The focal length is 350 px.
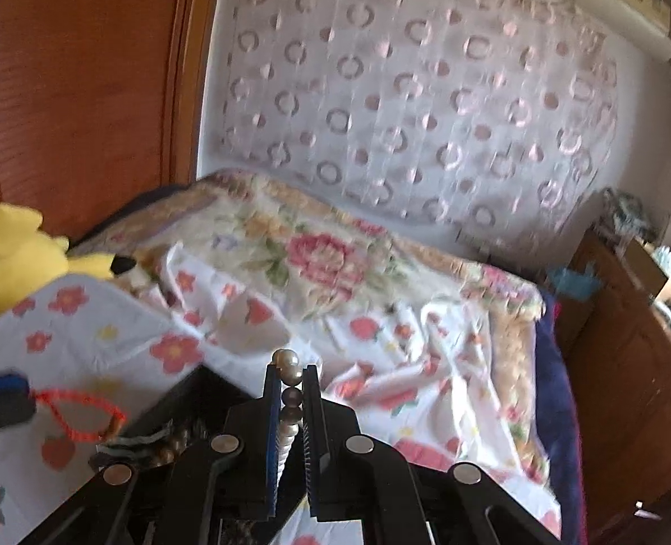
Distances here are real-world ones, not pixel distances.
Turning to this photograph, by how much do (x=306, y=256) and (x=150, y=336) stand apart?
0.72 metres

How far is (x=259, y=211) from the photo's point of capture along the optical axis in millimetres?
1146

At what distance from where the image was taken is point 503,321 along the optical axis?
1002mm

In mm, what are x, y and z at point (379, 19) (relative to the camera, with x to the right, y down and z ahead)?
(281, -1343, 1475)

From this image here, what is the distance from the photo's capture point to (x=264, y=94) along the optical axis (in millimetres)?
1843

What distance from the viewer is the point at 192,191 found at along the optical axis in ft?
3.78

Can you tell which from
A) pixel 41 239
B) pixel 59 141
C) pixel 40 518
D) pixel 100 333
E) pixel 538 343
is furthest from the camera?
pixel 538 343

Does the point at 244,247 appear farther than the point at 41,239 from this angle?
Yes

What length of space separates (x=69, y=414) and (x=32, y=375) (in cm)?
7.0

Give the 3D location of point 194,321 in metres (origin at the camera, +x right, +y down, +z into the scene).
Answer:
(-0.295, 0.101, 0.683)

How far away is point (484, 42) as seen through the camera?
138.2 cm

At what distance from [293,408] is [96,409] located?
0.826 ft

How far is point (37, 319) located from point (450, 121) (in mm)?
1889

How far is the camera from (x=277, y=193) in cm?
128.0

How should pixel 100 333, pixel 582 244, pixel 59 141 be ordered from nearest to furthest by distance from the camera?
1. pixel 100 333
2. pixel 59 141
3. pixel 582 244

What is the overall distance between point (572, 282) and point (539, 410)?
96.2 cm

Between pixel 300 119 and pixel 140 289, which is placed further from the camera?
pixel 300 119

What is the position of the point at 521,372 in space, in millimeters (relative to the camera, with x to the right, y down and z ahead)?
(526, 264, 836)

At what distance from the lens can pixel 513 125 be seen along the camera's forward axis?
5.105ft

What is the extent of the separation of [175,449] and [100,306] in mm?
225

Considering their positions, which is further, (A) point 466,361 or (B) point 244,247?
(B) point 244,247

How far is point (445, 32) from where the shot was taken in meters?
1.42

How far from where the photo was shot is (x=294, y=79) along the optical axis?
1.76 meters
